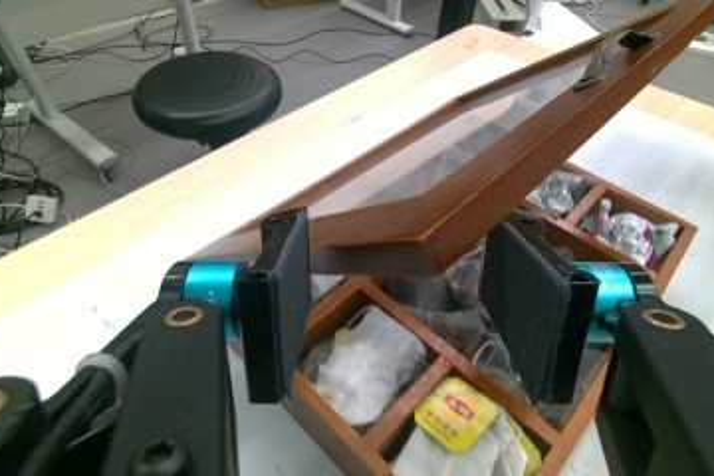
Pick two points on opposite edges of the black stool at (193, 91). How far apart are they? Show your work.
True span: about 28.9 cm
Endpoints: (142, 76), (270, 114)
Span in pixels = sqrt((270 - 142)^2 + (114 - 76)^2) = 134 px
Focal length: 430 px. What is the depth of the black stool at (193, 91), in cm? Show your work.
Distance = focal length * true span / span in pixels = 430 * 28.9 / 134 = 92.7 cm
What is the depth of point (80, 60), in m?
1.833
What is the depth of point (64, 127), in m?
1.400
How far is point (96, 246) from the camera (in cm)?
33.7
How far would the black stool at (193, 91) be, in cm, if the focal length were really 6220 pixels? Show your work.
Distance = focal length * true span / span in pixels = 6220 * 28.9 / 134 = 1341.5 cm
